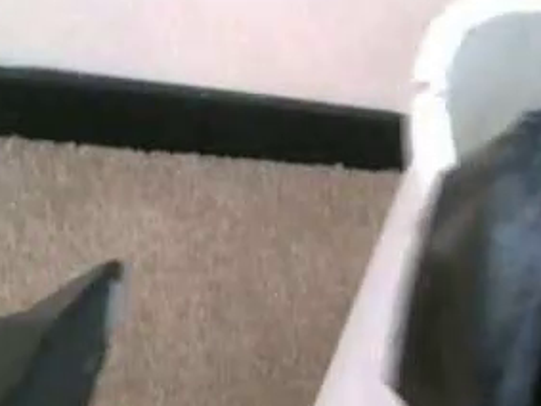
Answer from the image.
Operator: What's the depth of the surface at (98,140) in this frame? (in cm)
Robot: It's 54.0 cm away.
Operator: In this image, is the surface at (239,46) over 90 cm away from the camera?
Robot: No
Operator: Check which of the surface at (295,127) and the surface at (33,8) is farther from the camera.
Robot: The more distant is the surface at (295,127).
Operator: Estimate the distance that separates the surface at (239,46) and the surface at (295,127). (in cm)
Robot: The distance is about 9.0 cm.
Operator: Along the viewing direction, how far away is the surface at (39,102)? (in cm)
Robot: 50.5 cm, roughly.
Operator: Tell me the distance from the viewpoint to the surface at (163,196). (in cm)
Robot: Roughly 53.7 cm.
